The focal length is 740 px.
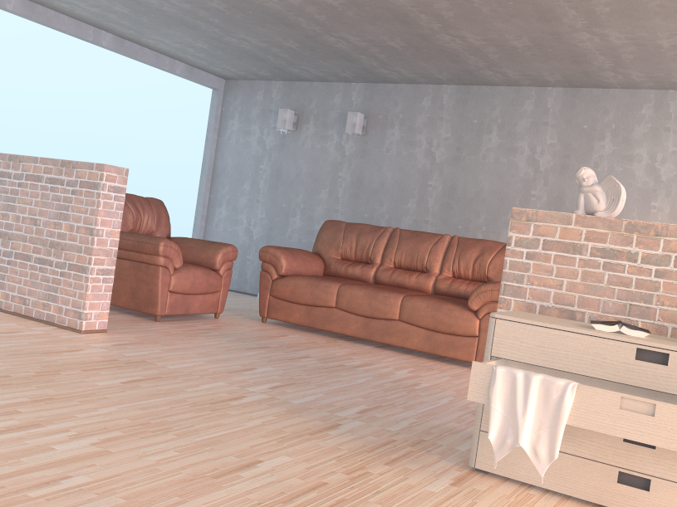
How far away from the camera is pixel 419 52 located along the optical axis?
628cm

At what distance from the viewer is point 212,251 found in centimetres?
599

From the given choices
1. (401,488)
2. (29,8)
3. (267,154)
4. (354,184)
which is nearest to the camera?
(401,488)

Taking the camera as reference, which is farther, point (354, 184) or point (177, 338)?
point (354, 184)

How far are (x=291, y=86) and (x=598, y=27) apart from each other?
13.3ft

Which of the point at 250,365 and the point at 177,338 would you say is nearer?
the point at 250,365

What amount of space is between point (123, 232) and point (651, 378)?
4.09 meters

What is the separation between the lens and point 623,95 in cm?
653

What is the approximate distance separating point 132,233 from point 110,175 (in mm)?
1016

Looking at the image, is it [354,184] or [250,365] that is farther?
[354,184]

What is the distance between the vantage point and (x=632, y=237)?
118 inches

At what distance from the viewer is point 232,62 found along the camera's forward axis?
7.74 metres

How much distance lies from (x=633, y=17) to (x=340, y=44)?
2.54m

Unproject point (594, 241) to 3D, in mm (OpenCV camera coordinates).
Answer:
(1071, -49, 3081)

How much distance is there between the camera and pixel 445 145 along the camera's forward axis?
734cm

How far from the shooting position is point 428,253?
6.27 metres

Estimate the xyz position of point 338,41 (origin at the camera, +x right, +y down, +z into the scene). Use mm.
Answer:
(0, -1821, 6276)

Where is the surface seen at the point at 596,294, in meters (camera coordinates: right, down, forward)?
(1.07, 0.17, 3.07)

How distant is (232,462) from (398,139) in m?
5.49

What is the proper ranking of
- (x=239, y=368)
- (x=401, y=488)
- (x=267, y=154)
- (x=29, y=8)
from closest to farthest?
(x=401, y=488)
(x=239, y=368)
(x=29, y=8)
(x=267, y=154)

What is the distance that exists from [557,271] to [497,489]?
99cm

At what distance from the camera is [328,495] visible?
7.72 feet

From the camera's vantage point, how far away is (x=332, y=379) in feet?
13.9
